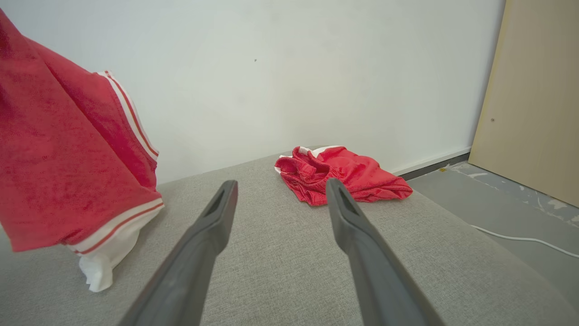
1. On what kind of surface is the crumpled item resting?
A grey, fabric-like surface
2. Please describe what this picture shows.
The picture shows two gripper fingers in front of a crumpled red cloth item with white parts on a grey surface, with another red fabric item with white-and-red striped edges hanging at the left.
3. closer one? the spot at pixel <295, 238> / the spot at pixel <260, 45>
It looks like the spot at pixel <295, 238> is nearer.
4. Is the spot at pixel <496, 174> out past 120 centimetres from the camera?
no
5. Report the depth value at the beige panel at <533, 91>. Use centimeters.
The beige panel at <533, 91> sits about 64.8 centimetres away.
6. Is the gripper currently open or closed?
The gripper is open.
